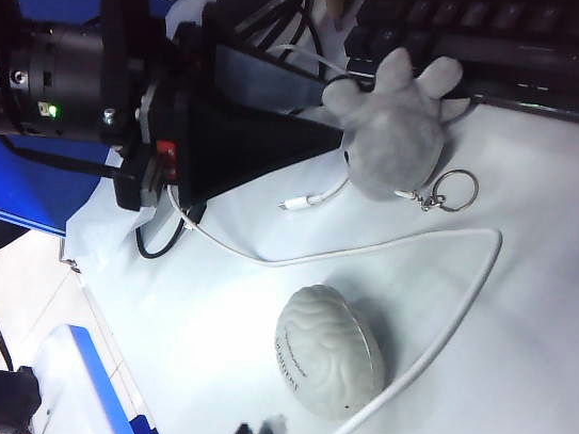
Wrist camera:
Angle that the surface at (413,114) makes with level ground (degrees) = 60
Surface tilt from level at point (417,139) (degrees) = 67
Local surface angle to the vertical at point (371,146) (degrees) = 50
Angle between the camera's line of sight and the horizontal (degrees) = 46
